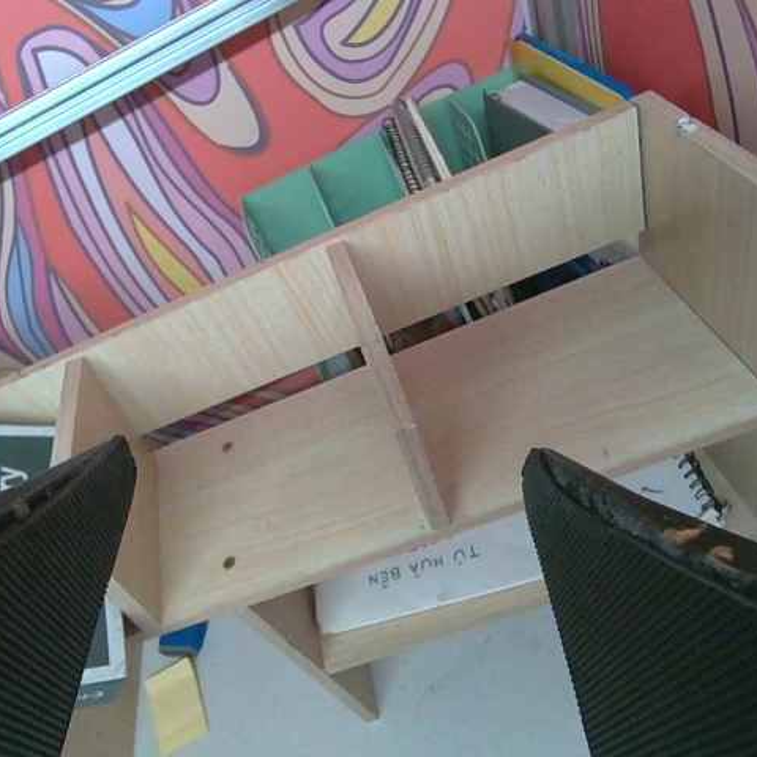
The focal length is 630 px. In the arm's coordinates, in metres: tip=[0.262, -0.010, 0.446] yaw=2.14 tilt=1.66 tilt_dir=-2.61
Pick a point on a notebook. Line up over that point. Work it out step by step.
Notebook: at (462, 585)
Spot straight below the gripper: (499, 711)
Error right in the image ~ -0.028 m
Error up in the image ~ 0.119 m
Image right, in the arm's axes = (cos(yaw), sin(yaw)) = (cos(2.14), sin(2.14)) = (-0.539, 0.842)
Image up, in the arm's axes = (-sin(yaw), cos(yaw)) = (-0.842, -0.539)
Move = error right * image right + error up * image up = -0.028 * (-0.539, 0.842) + 0.119 * (-0.842, -0.539) = (-0.085, -0.088) m
Goal = tip + move = (0.262, -0.010) + (-0.085, -0.088) = (0.177, -0.098) m
Length of the move = sqrt((-0.085)**2 + (-0.088)**2) = 0.122 m
Already lined up (within 0.02 m)? 0.122 >= 0.02, so no
